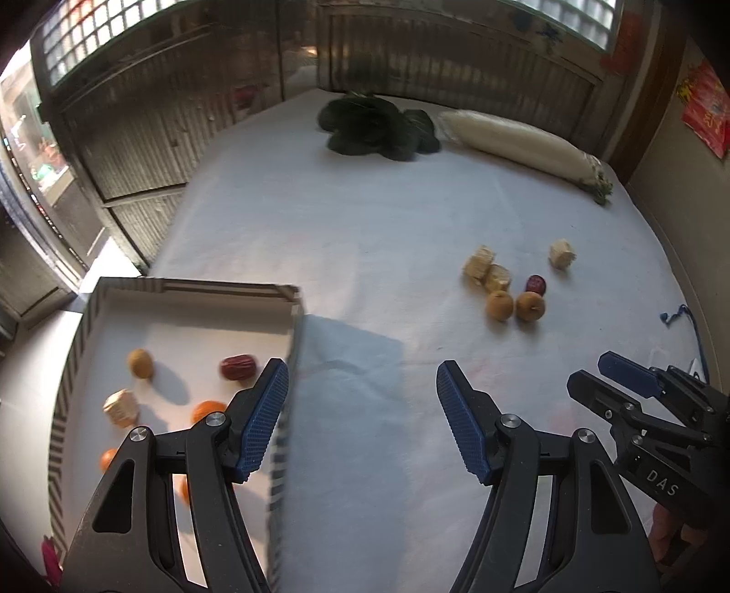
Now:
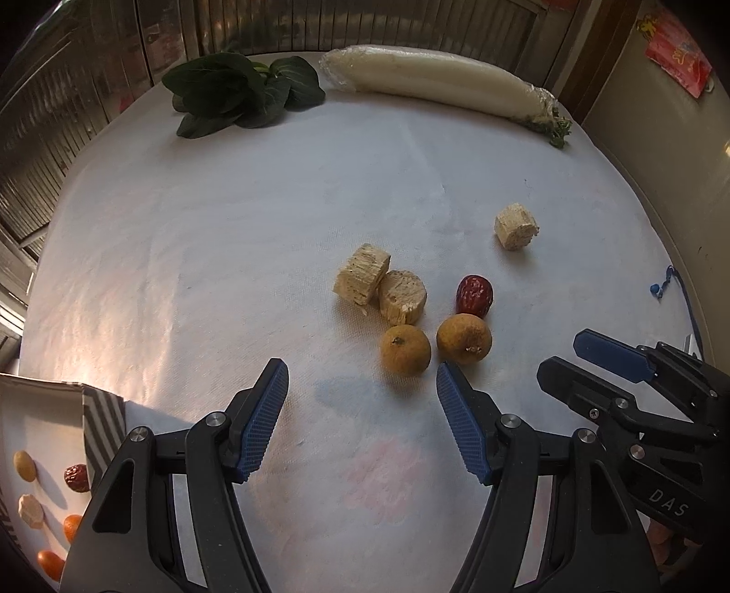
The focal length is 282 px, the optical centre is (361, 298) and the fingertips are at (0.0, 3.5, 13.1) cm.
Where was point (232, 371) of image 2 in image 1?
[399, 303]
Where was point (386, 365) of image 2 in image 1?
[490, 311]
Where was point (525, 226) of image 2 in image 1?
[567, 252]
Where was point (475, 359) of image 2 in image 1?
[535, 317]
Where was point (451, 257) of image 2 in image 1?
[523, 265]
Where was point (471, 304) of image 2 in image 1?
[535, 289]
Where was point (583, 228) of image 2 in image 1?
[610, 263]
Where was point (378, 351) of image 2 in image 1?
[485, 304]
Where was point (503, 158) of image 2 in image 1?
[559, 209]
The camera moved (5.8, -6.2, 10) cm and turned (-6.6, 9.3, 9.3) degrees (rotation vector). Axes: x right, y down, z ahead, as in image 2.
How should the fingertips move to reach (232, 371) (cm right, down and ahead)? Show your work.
Match in image 1: (399, 303)
Lens distortion: too large to triangulate
Depth by eye ~ 12.9 cm
Right of the camera ~ -6.6 cm
Down from the camera ~ 3.8 cm
From the fingertips = (right, down, depth) - fingertips = (-6.6, 3.8, 12.9) - (0.0, 3.5, 13.1) = (-6.6, 0.3, -0.2) cm
If I closed now, would that point be between the fingertips? no
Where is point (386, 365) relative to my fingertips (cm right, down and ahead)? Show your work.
Match in image 1: (490, 311)
Lens distortion: small
Corrected for the turn = (490, 311) rotated by (6.6, -9.3, -9.3) degrees = (437, 262)
Shift in y = 262 - 365 = -103 px
Pixels from centre = 262 - 298 = -36 px
Depth = (focal length * move down - pixels from centre * move ahead) / shift = (282 * (-6.2) - (-36) * 10) / (-103) = (-1748.4 - (-360)) / (-103) = -1388.4 / (-103) = 13.5 cm
Right of the camera = (x - centre x) * depth / focal length = (386 - 361) * 13.5 / 282 = 1.2 cm
Down from the camera = (y - centre y) * depth / focal length = (365 - 298) * 13.5 / 282 = 3.2 cm
From the fingertips = (right, down, depth) - fingertips = (1.2, 3.2, 13.5) - (0.0, 3.5, 13.1) = (1.2, -0.3, 0.4) cm
If I closed now, would that point be between the fingertips? yes
